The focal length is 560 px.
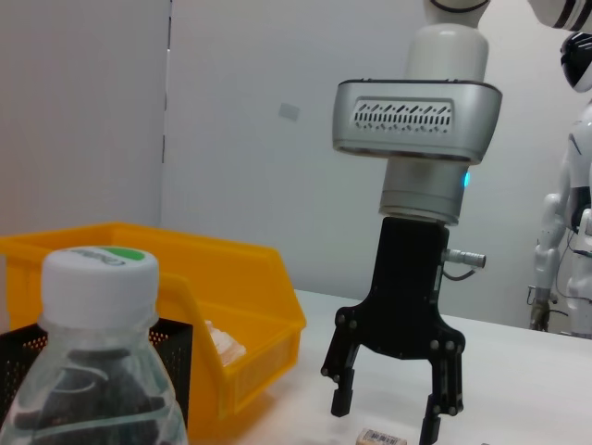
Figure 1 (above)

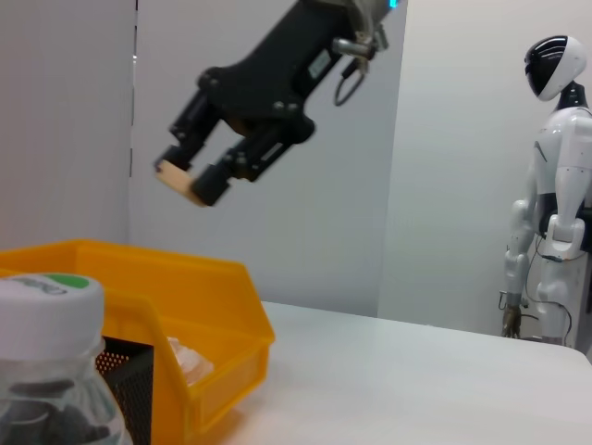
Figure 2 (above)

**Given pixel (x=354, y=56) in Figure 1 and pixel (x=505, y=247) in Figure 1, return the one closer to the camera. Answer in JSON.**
{"result": "pixel (x=354, y=56) in Figure 1"}

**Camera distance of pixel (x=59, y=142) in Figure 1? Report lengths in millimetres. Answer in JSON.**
{"result_mm": 626}

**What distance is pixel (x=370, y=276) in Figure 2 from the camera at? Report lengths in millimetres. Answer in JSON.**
{"result_mm": 827}

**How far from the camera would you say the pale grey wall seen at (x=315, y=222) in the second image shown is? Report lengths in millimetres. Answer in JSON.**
{"result_mm": 832}

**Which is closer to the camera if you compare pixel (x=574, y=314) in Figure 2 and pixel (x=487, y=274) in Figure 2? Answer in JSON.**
{"result": "pixel (x=574, y=314) in Figure 2"}

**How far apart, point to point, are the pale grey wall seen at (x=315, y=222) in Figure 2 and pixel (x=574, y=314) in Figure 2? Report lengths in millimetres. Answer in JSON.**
{"result_mm": 1611}

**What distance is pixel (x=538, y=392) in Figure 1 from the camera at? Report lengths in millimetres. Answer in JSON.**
{"result_mm": 541}

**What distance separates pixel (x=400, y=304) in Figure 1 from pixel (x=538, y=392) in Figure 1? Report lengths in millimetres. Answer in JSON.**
{"result_mm": 255}

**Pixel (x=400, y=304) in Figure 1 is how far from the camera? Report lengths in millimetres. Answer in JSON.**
{"result_mm": 376}

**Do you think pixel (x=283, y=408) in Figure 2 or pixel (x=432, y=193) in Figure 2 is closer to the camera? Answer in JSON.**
{"result": "pixel (x=283, y=408) in Figure 2"}

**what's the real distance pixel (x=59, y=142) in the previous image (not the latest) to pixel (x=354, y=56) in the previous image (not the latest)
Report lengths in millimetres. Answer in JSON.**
{"result_mm": 415}

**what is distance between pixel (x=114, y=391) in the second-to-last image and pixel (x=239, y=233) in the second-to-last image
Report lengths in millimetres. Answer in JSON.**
{"result_mm": 713}

